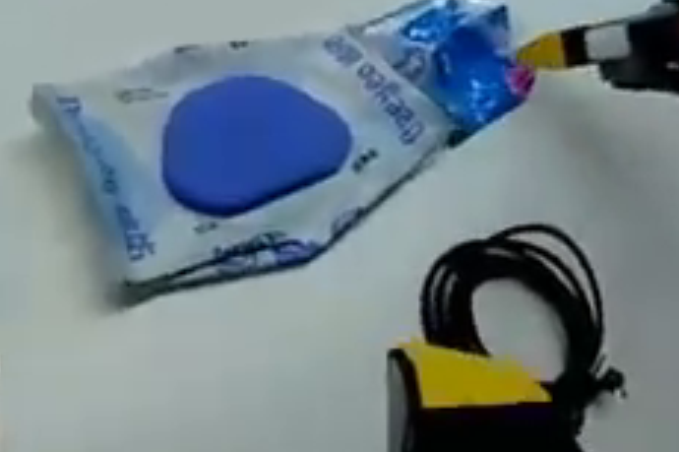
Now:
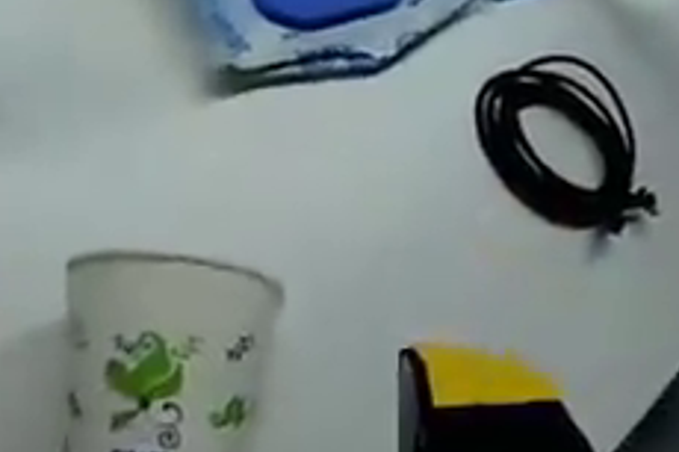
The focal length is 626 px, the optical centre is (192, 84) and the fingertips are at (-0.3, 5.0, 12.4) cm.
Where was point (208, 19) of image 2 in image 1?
[107, 211]
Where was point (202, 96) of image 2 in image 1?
[100, 305]
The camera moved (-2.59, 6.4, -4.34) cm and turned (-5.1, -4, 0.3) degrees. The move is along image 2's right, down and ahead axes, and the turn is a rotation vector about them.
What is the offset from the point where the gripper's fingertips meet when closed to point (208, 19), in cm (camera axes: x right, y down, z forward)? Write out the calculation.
Same point in image 1: (107, 211)
Lens distortion: small
Corrected for the turn = (107, 211) rotated by (5.1, 4, -0.3) degrees = (153, 153)
Shift in y = 153 - 19 = 134 px
Pixels from centre = 153 - 84 = 69 px
Depth = (focal length * move down - pixels from centre * move ahead) / shift = (626 * 6.4 - 69 * (-4.34)) / 134 = (4006.4 - (-299.46)) / 134 = 4305.86 / 134 = 32.1 cm
Right of the camera = (x - centre x) * depth / focal length = (208 - 192) * 32.1 / 626 = 0.8 cm
Down from the camera = (y - centre y) * depth / focal length = (19 - 84) * 32.1 / 626 = -3.3 cm
Offset = (right, down, depth) - fingertips = (0.8, -3.3, 32.1) - (-0.3, 5.0, 12.4) = (1.1, -8.3, 19.7) cm
Between the fingers? no
